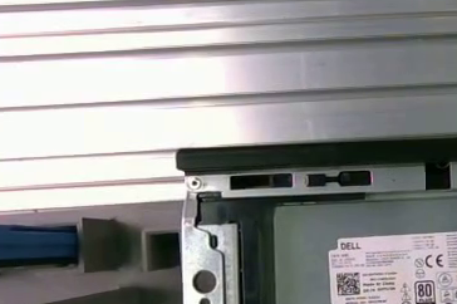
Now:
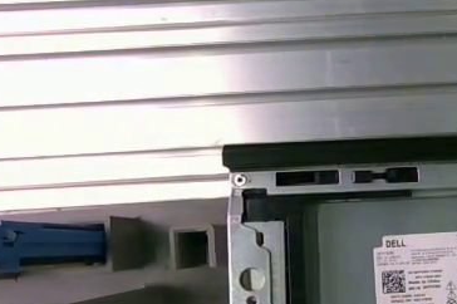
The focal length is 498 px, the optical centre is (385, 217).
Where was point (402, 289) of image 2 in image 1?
[357, 291]
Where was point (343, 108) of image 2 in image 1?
[317, 110]
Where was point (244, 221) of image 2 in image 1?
[197, 224]
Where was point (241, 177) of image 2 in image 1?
[196, 181]
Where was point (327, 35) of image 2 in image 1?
[301, 38]
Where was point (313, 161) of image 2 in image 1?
[267, 164]
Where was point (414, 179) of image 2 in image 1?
[367, 182]
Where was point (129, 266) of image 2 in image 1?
[103, 268]
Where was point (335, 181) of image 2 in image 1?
[289, 184]
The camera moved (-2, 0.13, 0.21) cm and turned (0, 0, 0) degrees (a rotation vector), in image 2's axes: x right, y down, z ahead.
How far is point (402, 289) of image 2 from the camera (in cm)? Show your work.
In image 1: (357, 291)
Lens distortion: small
With the camera's turn undone = (357, 291) rotated by (0, 0, 0) degrees = (357, 291)
Shift in x = 357 − 402 = -45 px
Pixels from centre = 357 − 385 = -28 px
Depth = (focal length × move right − pixels from centre × move ahead) ÷ shift = (498 × (-2) − (-28) × 0.21) ÷ (-45) = (-996 − (-5.88)) ÷ (-45) = -990.12 ÷ (-45) = 22.0 cm
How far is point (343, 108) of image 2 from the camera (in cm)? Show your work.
In image 1: (317, 110)
Lens distortion: small
With the camera's turn undone = (317, 110) rotated by (0, 0, 0) degrees = (317, 110)
Shift in x = 317 − 343 = -26 px
Pixels from centre = 317 − 385 = -68 px
Depth = (focal length × move right − pixels from centre × move ahead) ÷ shift = (498 × (-2) − (-68) × 0.21) ÷ (-26) = (-996 − (-14.28)) ÷ (-26) = -981.72 ÷ (-26) = 37.8 cm
